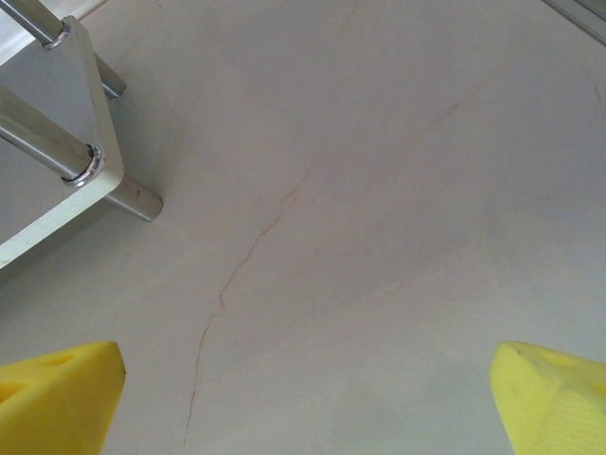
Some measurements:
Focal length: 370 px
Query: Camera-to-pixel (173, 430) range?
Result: 21.7cm
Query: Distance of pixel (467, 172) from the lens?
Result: 21.3cm
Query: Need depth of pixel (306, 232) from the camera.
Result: 23.5cm
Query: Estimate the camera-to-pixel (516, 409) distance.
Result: 8.4cm
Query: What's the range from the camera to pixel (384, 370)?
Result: 19.0cm
